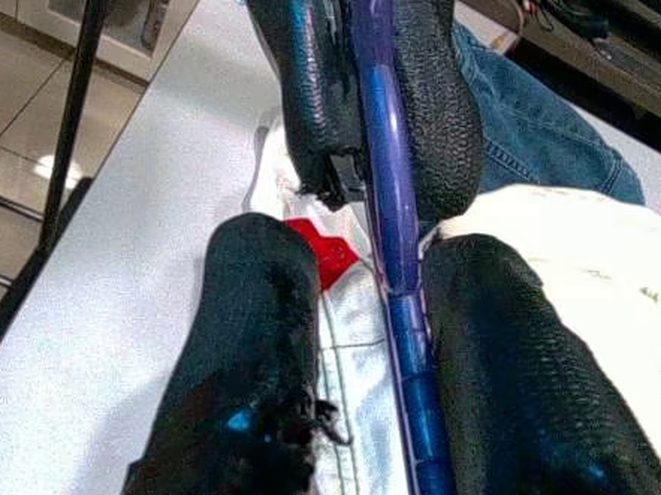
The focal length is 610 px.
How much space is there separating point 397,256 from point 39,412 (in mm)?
234

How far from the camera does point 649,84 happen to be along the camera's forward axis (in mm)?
1151

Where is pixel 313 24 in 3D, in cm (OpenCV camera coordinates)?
(-0.3, -3.6, 9.4)

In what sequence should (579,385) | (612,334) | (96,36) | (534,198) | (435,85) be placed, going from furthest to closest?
(96,36)
(534,198)
(612,334)
(435,85)
(579,385)

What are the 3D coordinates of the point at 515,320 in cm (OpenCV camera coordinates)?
(2.2, 0.9, 7.1)

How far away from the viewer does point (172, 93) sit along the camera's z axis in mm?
408

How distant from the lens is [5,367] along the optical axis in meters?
0.267

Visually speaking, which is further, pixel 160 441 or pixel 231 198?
pixel 231 198

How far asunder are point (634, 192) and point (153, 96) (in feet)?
1.421

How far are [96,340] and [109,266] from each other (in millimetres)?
42

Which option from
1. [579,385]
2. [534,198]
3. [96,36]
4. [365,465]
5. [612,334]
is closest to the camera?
[579,385]

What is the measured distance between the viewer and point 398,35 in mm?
93

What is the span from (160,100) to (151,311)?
159mm

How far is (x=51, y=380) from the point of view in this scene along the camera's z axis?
273 millimetres

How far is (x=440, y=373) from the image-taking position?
0.271ft

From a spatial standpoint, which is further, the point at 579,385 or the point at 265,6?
the point at 265,6

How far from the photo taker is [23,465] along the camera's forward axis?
0.252 metres

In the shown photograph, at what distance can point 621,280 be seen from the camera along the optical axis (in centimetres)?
36.6

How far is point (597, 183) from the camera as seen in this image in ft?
1.674

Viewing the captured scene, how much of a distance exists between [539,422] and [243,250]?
0.044 meters

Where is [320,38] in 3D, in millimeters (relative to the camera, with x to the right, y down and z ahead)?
(-2, -34, 94)

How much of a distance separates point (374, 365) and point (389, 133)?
17.6cm

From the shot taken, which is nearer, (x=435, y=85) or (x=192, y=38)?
(x=435, y=85)
